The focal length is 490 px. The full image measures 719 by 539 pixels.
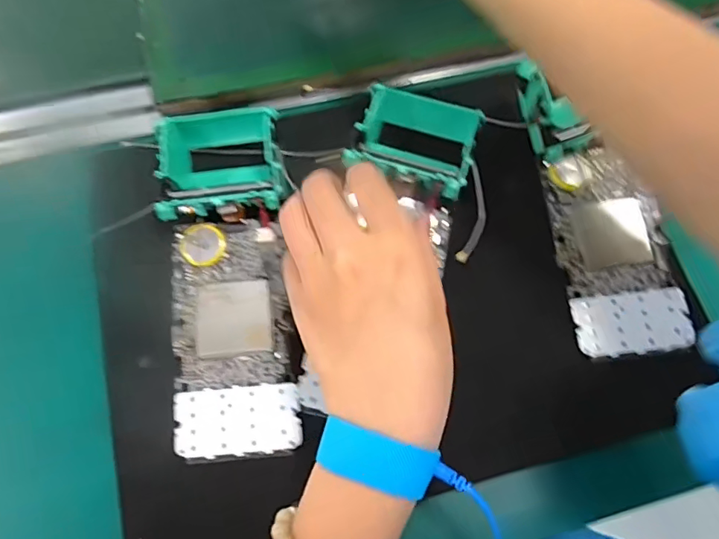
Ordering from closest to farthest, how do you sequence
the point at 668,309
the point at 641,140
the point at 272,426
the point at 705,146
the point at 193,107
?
the point at 705,146, the point at 641,140, the point at 272,426, the point at 668,309, the point at 193,107

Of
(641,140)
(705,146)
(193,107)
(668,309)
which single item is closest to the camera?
(705,146)

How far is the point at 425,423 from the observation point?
0.209 meters

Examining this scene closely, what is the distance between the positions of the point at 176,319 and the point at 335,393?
0.115 metres

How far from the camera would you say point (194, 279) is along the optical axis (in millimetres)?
278

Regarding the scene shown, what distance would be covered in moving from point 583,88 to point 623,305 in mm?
131

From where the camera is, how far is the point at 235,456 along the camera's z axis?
0.844 ft

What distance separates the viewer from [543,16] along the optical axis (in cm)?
23.0

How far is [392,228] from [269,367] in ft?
0.364

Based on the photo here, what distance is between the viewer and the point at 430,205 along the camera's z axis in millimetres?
290

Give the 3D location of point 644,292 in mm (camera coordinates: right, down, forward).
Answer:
(169, 14, 290)

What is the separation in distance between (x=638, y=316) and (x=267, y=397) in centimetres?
21.8

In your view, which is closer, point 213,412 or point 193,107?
point 213,412

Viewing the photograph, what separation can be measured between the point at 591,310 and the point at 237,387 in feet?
0.683

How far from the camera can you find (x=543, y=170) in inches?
12.21

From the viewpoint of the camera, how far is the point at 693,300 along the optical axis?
292 millimetres

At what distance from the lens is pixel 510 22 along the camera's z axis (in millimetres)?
242

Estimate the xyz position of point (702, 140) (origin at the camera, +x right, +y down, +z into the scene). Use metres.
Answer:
(0.142, -0.053, 0.203)

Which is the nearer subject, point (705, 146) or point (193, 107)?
point (705, 146)

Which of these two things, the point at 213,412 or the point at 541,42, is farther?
the point at 213,412

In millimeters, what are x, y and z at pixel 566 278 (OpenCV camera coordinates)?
(124, 6, 294)

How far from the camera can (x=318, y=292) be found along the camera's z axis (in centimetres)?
21.3

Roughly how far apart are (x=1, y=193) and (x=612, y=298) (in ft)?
4.083
